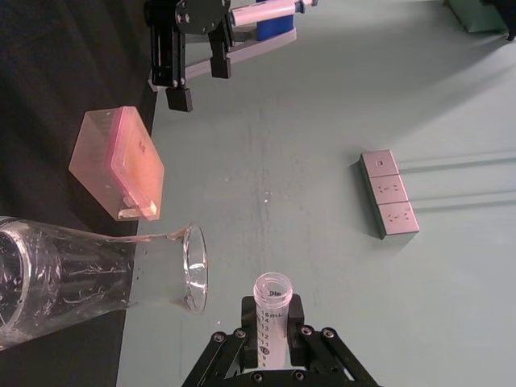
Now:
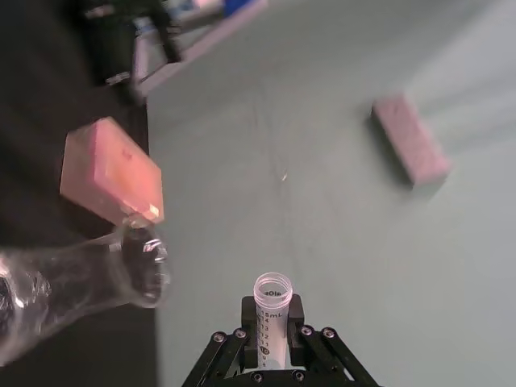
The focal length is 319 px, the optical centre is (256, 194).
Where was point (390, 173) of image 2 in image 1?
[365, 221]
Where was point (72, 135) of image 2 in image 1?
[92, 114]
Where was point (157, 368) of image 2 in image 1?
[115, 372]
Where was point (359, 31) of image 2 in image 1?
[361, 84]
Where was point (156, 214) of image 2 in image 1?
[154, 212]
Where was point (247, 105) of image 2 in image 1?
[244, 123]
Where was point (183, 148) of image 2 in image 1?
[171, 149]
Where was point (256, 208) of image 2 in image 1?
[232, 225]
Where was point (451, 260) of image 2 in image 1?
[404, 314]
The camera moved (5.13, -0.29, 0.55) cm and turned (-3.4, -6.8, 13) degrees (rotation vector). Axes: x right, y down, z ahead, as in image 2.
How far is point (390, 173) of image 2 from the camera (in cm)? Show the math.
In image 1: (365, 221)
Lens distortion: small
Without the rotation = (365, 221) rotated by (3.4, 6.8, -13) degrees = (410, 172)
Parallax in x = 410 − 390 = 20 px
Pixels from centre = 410 − 256 = 154 px
Depth = (focal length × move right − pixels from centre × move ahead) ÷ parallax = (319 × 5.13 − 154 × 0.55) ÷ 20 = (1636.47 − 84.7) ÷ 20 = 1551.77 ÷ 20 = 77.6 cm
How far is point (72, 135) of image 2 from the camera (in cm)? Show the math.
In image 1: (92, 114)
Lens distortion: small
Without the rotation = (92, 114) rotated by (3.4, 6.8, -13) degrees = (120, 132)
Parallax in x = 120 − 72 = 48 px
Pixels from centre = 120 − 256 = -136 px
Depth = (focal length × move right − pixels from centre × move ahead) ÷ parallax = (319 × 5.13 − (-136) × 0.55) ÷ 48 = (1636.47 − (-74.8)) ÷ 48 = 1711.27 ÷ 48 = 35.7 cm
